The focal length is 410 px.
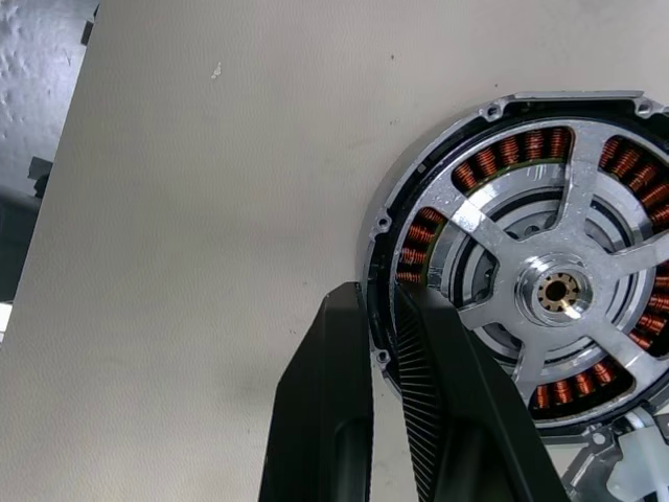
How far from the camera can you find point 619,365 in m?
0.114

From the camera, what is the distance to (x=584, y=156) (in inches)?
4.07

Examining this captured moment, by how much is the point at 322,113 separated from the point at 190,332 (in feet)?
0.256

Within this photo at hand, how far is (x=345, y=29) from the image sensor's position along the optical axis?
120mm

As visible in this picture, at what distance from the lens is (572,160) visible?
4.08 inches

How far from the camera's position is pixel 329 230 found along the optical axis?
0.126 meters

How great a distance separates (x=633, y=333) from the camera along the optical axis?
0.116m

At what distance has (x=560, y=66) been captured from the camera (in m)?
0.128

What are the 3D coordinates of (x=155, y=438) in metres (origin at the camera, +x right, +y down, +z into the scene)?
(-0.057, 0.059, 0.131)

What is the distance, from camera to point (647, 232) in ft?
0.363

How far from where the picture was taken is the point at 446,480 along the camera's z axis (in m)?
0.061

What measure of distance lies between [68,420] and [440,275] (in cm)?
12.1

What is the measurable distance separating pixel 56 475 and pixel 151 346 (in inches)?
1.99

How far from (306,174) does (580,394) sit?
0.102m

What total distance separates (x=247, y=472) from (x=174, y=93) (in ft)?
0.400

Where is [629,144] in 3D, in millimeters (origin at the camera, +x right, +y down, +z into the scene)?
(78, -29, 106)

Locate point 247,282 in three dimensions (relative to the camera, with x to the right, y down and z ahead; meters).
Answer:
(-0.026, 0.009, 0.127)
